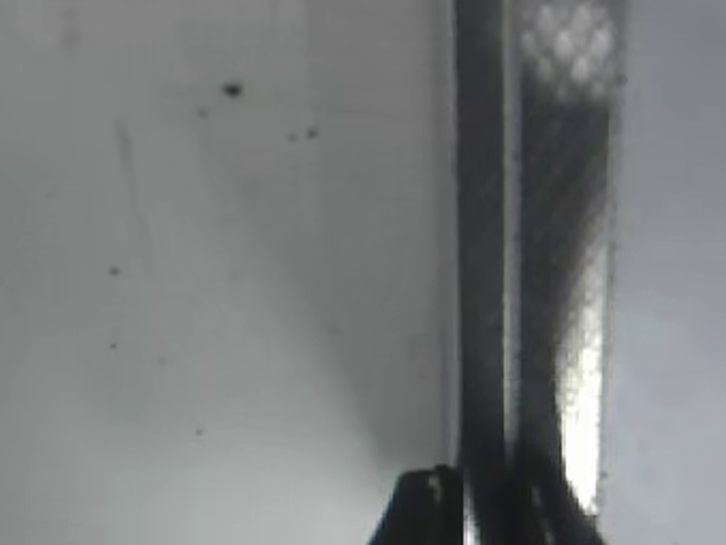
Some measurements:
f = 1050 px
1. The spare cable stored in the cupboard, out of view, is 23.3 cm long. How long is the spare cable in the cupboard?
23.3 cm
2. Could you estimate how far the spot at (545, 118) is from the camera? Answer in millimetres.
102 millimetres
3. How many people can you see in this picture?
There are no people in view.
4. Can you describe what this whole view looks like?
It is a blurry close-up of a pale grey surface with a few dark specks on the left. A dark, shiny vertical band with a lighter line along it runs down the right of centre, with a plain pale area beyond it. Dark gripper tips poke in at the bottom.
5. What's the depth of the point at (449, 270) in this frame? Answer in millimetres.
110 millimetres
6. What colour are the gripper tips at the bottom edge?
Black
